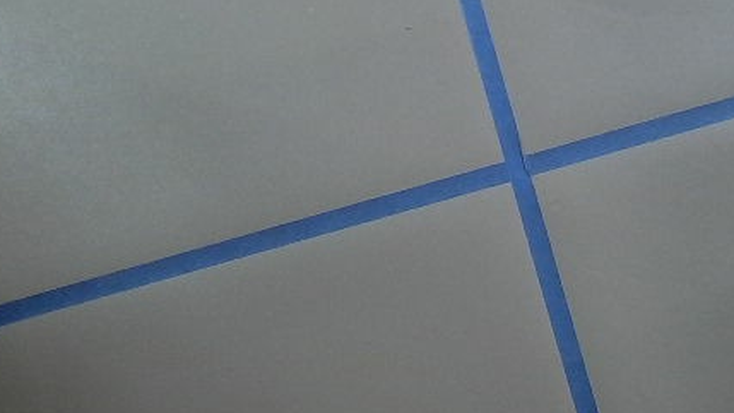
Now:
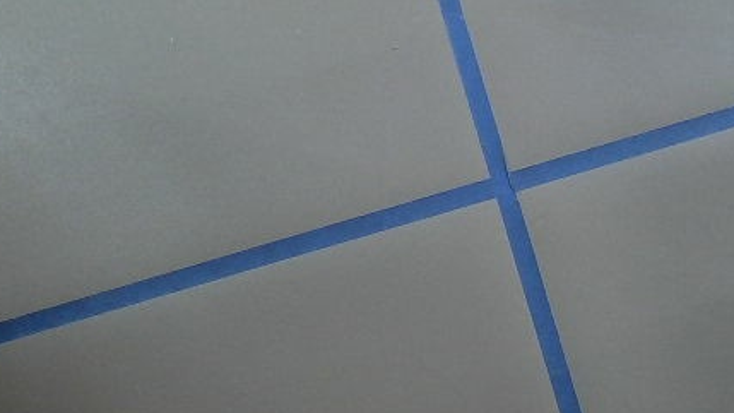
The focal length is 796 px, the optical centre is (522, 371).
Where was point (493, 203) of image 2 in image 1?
[507, 187]
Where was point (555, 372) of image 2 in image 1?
[568, 360]
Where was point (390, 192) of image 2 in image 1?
[403, 175]
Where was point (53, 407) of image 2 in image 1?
[59, 389]
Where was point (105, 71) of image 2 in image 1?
[113, 48]
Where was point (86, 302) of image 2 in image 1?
[92, 283]
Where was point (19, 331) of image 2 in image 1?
[24, 312]
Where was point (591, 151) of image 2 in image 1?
[607, 135]
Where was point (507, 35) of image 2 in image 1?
[523, 15]
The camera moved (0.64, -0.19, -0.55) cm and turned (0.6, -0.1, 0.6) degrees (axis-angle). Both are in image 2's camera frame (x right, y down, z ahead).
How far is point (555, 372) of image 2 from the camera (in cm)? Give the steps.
In image 1: (568, 360)
Lens distortion: small
Without the rotation = (568, 360) rotated by (-0.6, 0.1, -0.6) degrees = (569, 368)
Parallax in x = 569 - 555 = 14 px
Pixels from centre = 569 - 522 = 47 px
Depth = (focal length * move right - pixels from centre * move ahead) / parallax = (796 * 0.64 - 47 * (-0.55)) / 14 = (509.44 - (-25.85)) / 14 = 535.29 / 14 = 38.2 cm
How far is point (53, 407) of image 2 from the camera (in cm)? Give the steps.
In image 1: (59, 389)
Lens distortion: small
Without the rotation = (59, 389) rotated by (-0.6, 0.1, -0.6) degrees = (61, 402)
Parallax in x = 61 - 53 = 8 px, too small to triangulate
Estimated depth ~ 37.8 cm
